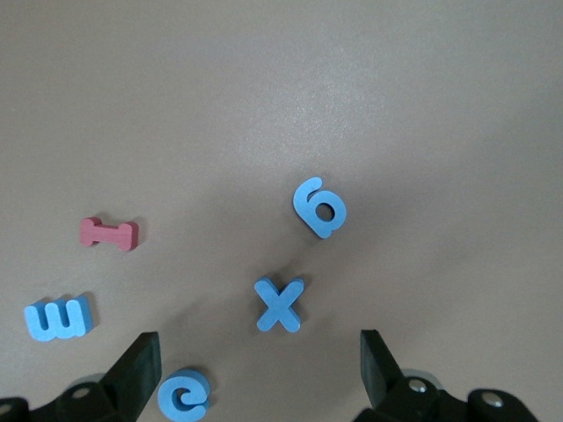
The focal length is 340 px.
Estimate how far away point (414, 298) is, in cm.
20.5
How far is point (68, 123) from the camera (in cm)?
19.9
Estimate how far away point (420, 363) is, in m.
0.210
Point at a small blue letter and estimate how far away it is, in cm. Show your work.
Location: (305, 207)
Edge pixels: (299, 187), (339, 226)
Apparent size = sqrt((339 - 299)^2 + (226 - 187)^2) = 56 px
Real size ≈ 3.2 cm
Depth = focal length * real size / apparent size = 340 * 3.2 / 56 = 19.4 cm
